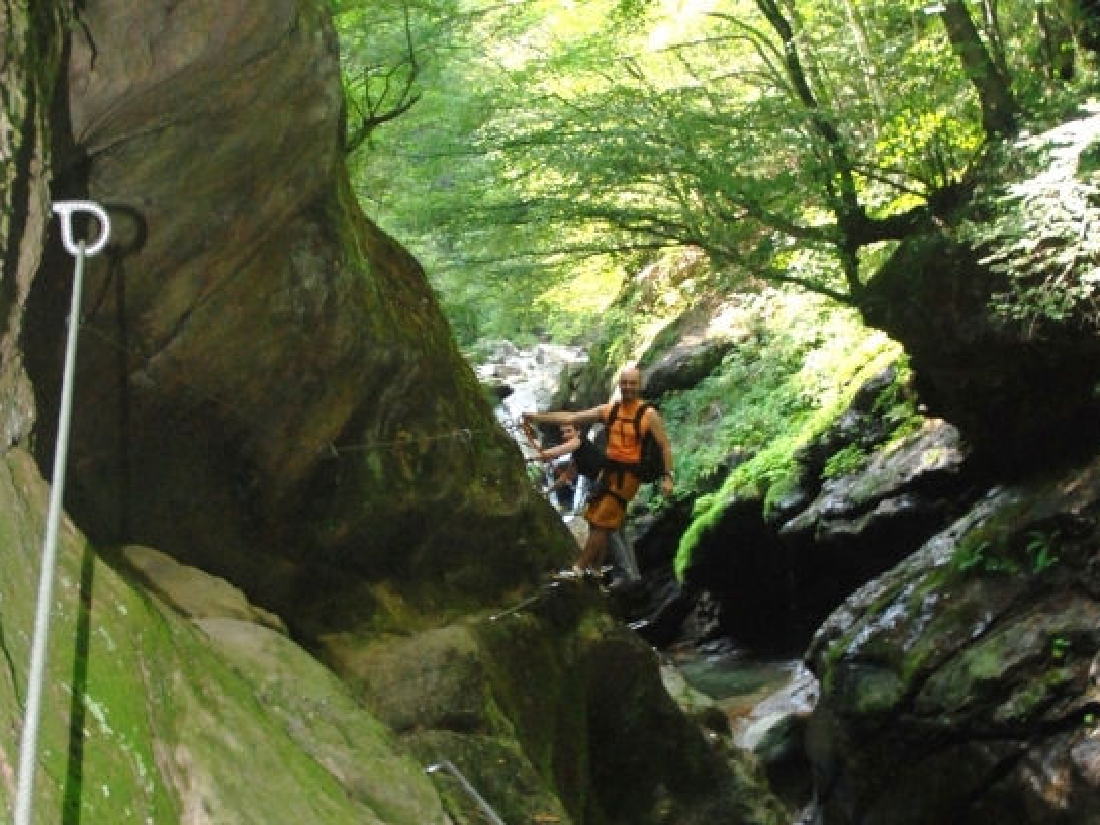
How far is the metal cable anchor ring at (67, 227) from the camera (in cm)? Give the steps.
Edge pixels: (59, 228), (111, 228)
Physical size ~ 13.2 cm
Size in the image = 111 - 59 = 52 px
Focal length ~ 1150 px
Distance = focal length * physical size / size in the image = 1150 * 13.2 / 52 = 291.9 cm
